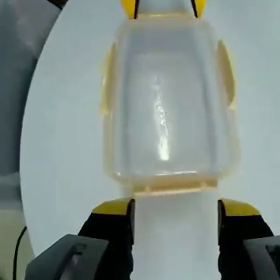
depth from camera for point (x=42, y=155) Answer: Roughly 21.7 cm.
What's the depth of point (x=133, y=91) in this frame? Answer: Roughly 21.3 cm.
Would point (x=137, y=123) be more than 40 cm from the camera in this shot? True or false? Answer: False.
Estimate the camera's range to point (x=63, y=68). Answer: Roughly 24.1 cm.
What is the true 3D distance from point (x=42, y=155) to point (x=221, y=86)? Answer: Roughly 26.9 cm.
